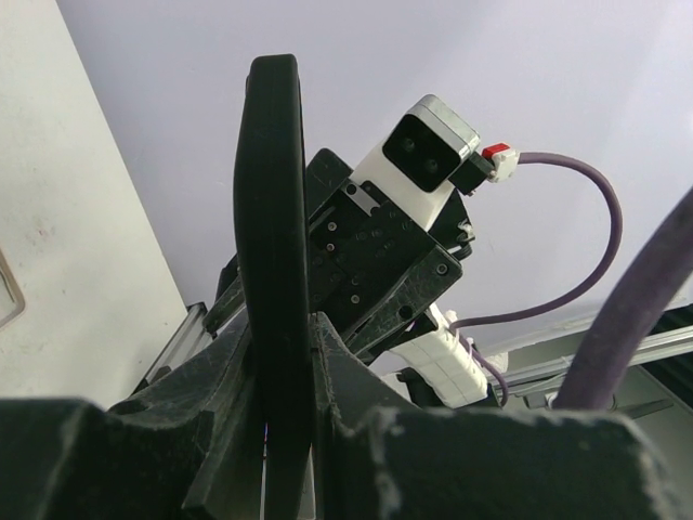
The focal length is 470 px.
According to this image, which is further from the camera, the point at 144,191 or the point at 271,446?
the point at 144,191

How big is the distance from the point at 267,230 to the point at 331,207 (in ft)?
0.635

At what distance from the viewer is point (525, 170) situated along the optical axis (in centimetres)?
82.9

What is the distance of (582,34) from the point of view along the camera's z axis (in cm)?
75.6

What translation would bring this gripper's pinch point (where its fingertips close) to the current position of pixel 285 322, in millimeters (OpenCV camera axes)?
(7, -7, -58)

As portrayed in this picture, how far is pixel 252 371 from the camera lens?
0.319 feet

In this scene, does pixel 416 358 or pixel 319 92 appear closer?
pixel 416 358

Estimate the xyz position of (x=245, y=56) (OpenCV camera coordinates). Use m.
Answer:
(-0.156, -0.312, 0.710)

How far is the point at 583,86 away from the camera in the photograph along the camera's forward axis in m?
0.780

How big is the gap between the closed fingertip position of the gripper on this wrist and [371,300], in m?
0.131

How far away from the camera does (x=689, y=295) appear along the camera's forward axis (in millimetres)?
946

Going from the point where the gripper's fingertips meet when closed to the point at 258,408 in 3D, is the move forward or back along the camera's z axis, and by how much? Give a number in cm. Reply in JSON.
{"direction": "back", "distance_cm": 4.9}

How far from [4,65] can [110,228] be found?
21.9 cm

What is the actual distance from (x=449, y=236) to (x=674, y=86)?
0.688m

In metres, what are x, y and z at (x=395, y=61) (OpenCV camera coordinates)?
(0.074, -0.306, 0.733)

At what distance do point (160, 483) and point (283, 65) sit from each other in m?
0.086

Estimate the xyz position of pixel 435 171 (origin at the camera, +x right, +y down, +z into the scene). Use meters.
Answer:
(0.051, -0.051, 0.276)

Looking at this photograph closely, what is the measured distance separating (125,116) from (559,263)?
2.603 feet

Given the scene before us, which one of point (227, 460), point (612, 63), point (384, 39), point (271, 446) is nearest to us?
point (227, 460)

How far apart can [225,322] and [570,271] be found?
2.692ft

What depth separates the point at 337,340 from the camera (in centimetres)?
11.3

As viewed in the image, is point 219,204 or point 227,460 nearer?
point 227,460

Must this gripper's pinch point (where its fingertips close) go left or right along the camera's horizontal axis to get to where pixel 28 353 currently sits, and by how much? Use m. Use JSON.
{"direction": "left", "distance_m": 0.273}

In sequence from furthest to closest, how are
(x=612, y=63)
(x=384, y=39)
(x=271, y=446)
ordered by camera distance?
(x=612, y=63) > (x=384, y=39) > (x=271, y=446)

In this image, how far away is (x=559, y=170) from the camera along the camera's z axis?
2.740ft

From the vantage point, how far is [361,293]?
27.6 cm

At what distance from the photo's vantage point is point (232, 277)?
0.277 meters
